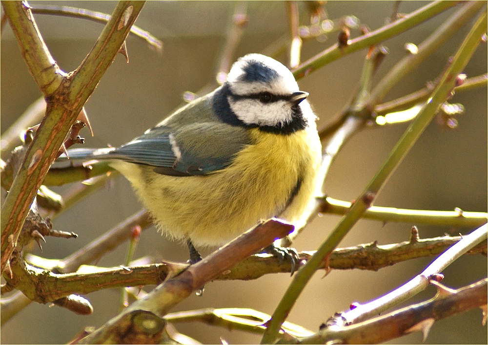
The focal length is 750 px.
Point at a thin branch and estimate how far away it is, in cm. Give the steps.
Pixel: (245, 269)
Endpoints: (6, 287), (484, 246)
Size in pixels = sqrt((484 - 6)^2 + (287 - 246)^2) = 480 px
Actual size: about 16.4 cm
Distance from the camera = focal length * actual size / size in pixels = 750 * 16.4 / 480 = 25.6 cm
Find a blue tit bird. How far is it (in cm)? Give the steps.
Pixel: (226, 157)
Endpoints: (138, 196), (314, 116)
Size in pixels = sqrt((314 - 138)^2 + (196 - 116)^2) = 193 px
Actual size: about 8.5 cm
Distance from the camera = focal length * actual size / size in pixels = 750 * 8.5 / 193 = 33.0 cm
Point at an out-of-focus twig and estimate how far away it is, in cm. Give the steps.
Pixel: (94, 18)
Endpoints: (32, 5), (161, 41)
Size in pixels = sqrt((161 - 32)^2 + (41 - 5)^2) = 134 px
Actual size: about 4.7 cm
Distance from the camera = focal length * actual size / size in pixels = 750 * 4.7 / 134 = 26.3 cm
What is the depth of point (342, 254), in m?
0.264
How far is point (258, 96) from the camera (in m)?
0.335
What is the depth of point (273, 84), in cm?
32.5
